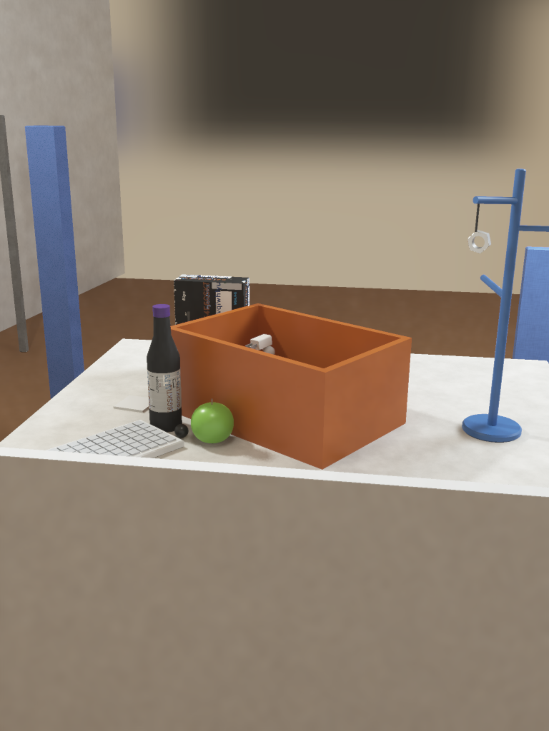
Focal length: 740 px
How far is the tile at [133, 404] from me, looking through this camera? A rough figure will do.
Somewhere near 1.5 metres.
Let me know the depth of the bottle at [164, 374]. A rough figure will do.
Close to 1.3 metres.
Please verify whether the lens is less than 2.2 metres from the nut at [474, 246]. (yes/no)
yes
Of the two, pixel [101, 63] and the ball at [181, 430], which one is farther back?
Farther: pixel [101, 63]
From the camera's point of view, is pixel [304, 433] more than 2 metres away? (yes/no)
no
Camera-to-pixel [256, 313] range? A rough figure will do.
The camera is 1.6 metres from pixel [256, 313].
